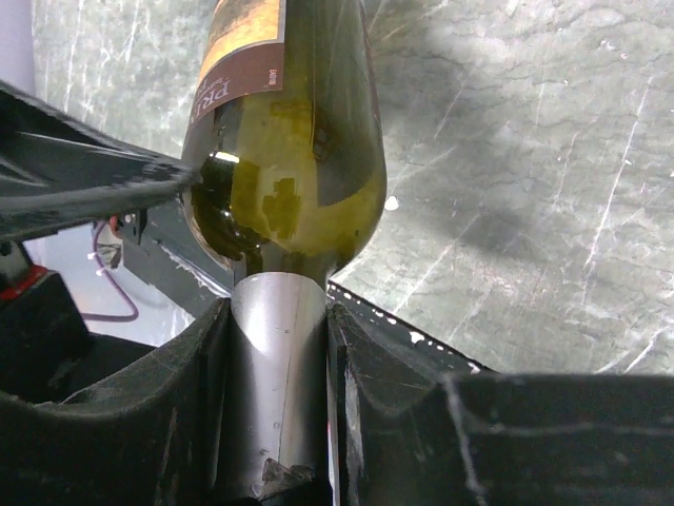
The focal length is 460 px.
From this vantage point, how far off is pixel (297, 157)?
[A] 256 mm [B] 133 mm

B

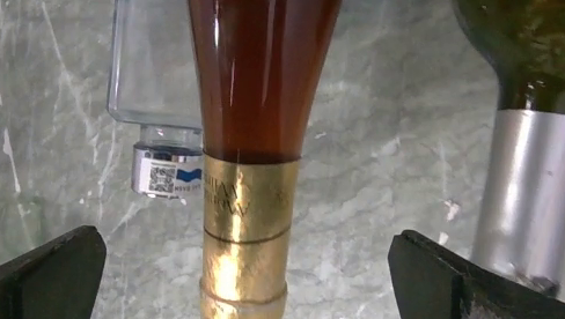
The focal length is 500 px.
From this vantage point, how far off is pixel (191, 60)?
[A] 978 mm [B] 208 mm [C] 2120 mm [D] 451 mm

B

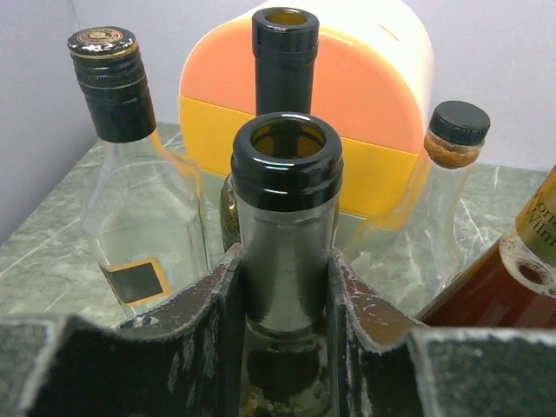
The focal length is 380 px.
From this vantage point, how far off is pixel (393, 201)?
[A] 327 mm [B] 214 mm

A

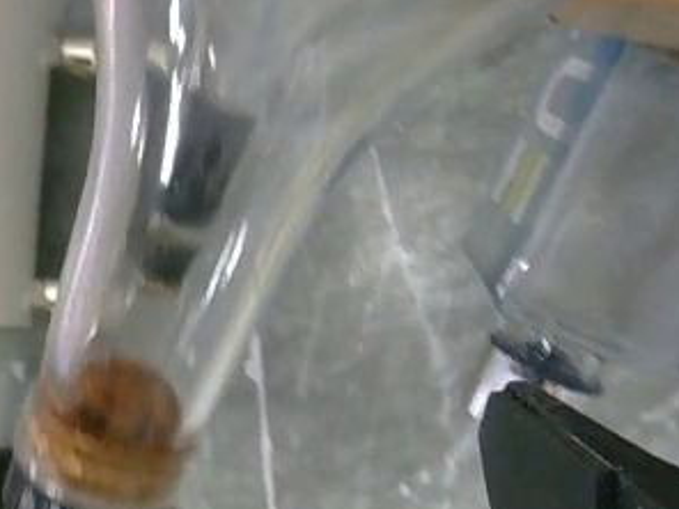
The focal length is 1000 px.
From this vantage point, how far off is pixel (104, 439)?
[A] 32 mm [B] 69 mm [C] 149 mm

C

